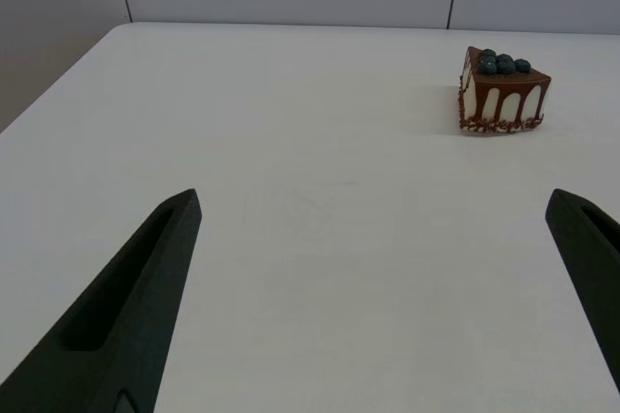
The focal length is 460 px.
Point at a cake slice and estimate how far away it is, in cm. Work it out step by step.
Pixel: (501, 84)
Endpoints: (460, 87), (543, 103)
Span in pixels = sqrt((543 - 460)^2 + (103 - 87)^2) = 85 px
Physical span: about 7.0 cm
Depth = focal length * physical span / span in pixels = 460 * 7.0 / 85 = 37.9 cm
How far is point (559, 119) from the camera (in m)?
0.41
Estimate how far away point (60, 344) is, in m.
0.07
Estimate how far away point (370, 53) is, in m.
0.52
